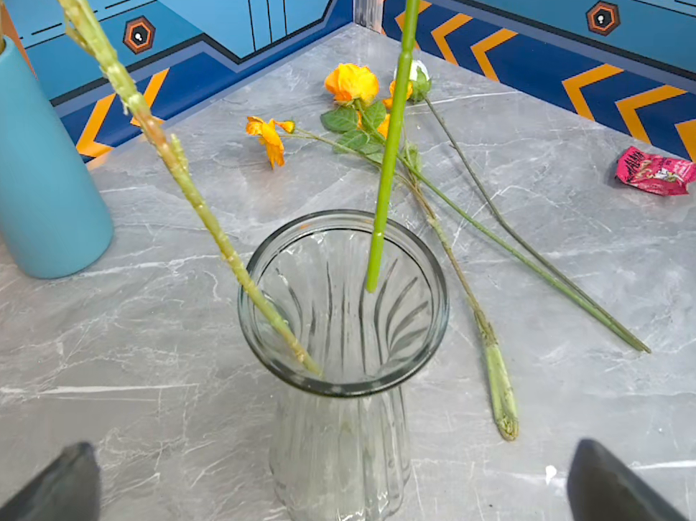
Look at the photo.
Viewed from the camera, which direction does the green stem at (498, 382) move if it trades places with the vase at (5, 134): right or left?

left

Trimming the image from the bottom edge upward, which of the vase at (5, 134) or the green stem at (498, 382) stays visible longer?

the vase

If x-coordinates increased from the right edge toward the left edge, would the green stem at (498, 382) have a higher x-coordinate than the vase at (5, 134)?

no

